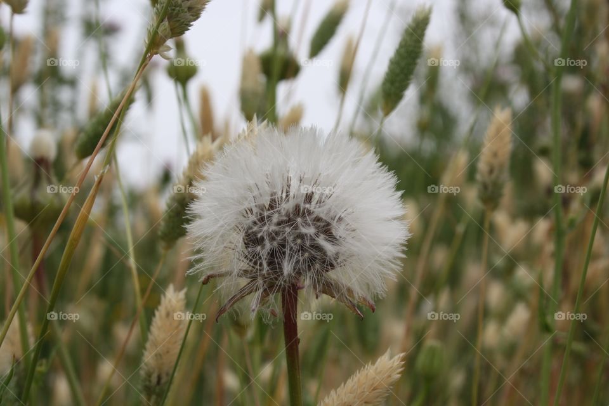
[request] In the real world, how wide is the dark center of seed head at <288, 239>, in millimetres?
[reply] Around 18 mm
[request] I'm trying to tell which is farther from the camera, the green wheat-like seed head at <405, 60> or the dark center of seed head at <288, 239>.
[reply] The green wheat-like seed head
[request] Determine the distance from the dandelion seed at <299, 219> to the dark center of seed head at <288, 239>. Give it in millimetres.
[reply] Around 5 mm
